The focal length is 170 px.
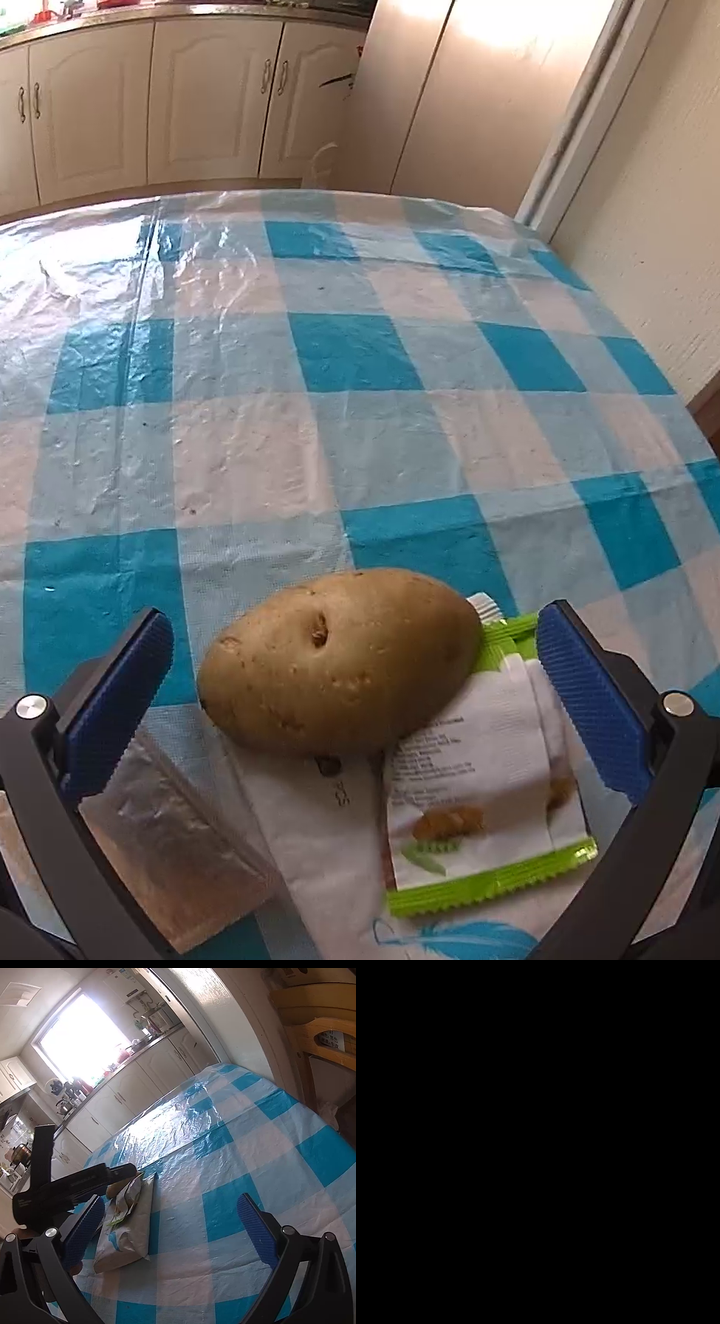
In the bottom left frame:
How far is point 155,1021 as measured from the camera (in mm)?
1441

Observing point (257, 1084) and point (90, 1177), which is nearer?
point (90, 1177)

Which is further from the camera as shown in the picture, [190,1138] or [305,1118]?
[190,1138]

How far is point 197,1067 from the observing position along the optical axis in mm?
1649

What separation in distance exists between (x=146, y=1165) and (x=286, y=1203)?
227 mm

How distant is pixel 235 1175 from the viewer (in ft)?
0.549

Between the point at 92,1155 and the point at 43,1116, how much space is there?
214.3cm

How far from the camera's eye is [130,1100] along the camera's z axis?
5.837 feet

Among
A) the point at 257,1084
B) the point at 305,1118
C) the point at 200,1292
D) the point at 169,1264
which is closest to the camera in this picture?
the point at 200,1292

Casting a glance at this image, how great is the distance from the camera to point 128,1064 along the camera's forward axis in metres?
1.553

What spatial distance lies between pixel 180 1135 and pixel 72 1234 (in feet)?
0.802

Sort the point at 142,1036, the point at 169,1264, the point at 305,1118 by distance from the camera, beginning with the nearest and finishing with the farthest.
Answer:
the point at 169,1264 < the point at 305,1118 < the point at 142,1036

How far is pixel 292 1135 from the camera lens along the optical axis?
154 mm

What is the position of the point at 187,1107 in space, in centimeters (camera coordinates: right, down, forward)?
(2.0, -8.3, 36.1)

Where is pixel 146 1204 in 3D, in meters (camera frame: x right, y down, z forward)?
(-0.038, 0.071, 0.195)

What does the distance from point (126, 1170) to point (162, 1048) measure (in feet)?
5.421

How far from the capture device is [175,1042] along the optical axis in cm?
148.2

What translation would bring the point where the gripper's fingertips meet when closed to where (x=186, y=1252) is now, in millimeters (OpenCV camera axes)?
(11, 59, 5)

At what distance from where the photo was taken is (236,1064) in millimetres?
383

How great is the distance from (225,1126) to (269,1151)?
89 millimetres

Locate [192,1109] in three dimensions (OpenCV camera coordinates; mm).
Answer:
(30, -73, 336)

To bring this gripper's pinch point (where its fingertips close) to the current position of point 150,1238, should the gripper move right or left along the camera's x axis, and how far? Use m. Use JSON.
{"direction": "left", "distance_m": 0.027}

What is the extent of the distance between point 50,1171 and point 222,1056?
0.478 metres

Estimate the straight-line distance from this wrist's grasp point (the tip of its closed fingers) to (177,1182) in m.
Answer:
0.085

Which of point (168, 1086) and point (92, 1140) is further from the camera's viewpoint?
point (92, 1140)

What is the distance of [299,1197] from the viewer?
0.356ft

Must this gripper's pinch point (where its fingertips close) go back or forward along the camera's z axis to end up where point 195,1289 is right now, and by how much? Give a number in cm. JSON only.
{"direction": "back", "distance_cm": 2.9}
